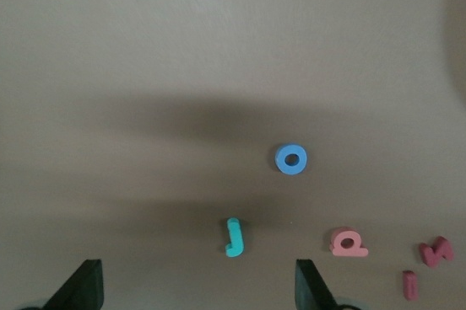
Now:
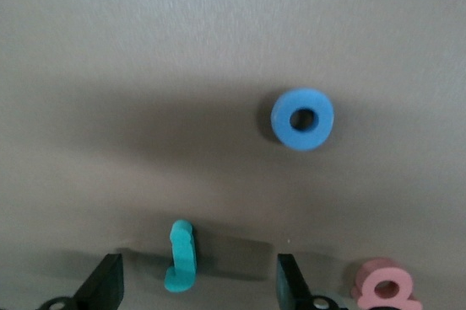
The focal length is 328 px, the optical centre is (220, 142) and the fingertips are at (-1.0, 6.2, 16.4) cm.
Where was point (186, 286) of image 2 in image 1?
[238, 253]
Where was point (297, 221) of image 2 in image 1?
[295, 211]
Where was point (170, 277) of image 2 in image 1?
[228, 249]
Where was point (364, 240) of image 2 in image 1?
[332, 218]
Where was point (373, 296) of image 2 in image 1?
[340, 247]
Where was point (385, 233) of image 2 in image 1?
[343, 213]
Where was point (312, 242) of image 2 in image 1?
[304, 222]
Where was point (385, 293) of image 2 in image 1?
[346, 245]
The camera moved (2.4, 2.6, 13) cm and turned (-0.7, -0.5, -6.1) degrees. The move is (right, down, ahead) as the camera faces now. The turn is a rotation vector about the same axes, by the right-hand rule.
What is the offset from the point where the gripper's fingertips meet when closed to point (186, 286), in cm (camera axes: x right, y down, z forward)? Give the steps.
Match in image 1: (238, 253)
Lens distortion: small
Without the rotation = (238, 253) rotated by (0.7, 0.5, 6.1) degrees = (229, 250)
Shift in x = 229 - 186 = 43 px
Pixels from centre = 229 - 220 = 9 px
Depth = (focal length * move right - pixels from centre * move ahead) / shift = (328 * 2.4 - 9 * 13) / 43 = (787.2 - 117) / 43 = 670.2 / 43 = 15.6 cm
Right of the camera = (x - centre x) * depth / focal length = (186 - 220) * 15.6 / 328 = -1.6 cm
Down from the camera = (y - centre y) * depth / focal length = (286 - 142) * 15.6 / 328 = 6.8 cm
Offset = (right, down, depth) - fingertips = (-1.6, 6.8, 15.6) - (-1.0, 6.2, 16.4) = (-0.6, 0.6, -0.8) cm
Between the fingers? yes
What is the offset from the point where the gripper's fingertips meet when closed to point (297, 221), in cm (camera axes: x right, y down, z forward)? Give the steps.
Match in image 1: (295, 211)
Lens distortion: small
Without the rotation = (295, 211) rotated by (0.7, 0.5, 6.1) degrees = (290, 215)
Shift in x = 290 - 297 = -7 px, too small to triangulate
Depth ~ 15.1 cm
Right of the camera = (x - centre x) * depth / focal length = (297 - 220) * 15.1 / 328 = 3.5 cm
Down from the camera = (y - centre y) * depth / focal length = (221 - 142) * 15.1 / 328 = 3.6 cm
Offset = (right, down, depth) - fingertips = (3.5, 3.6, 15.1) - (-1.0, 6.2, 16.4) = (4.5, -2.6, -1.3) cm
Between the fingers? no
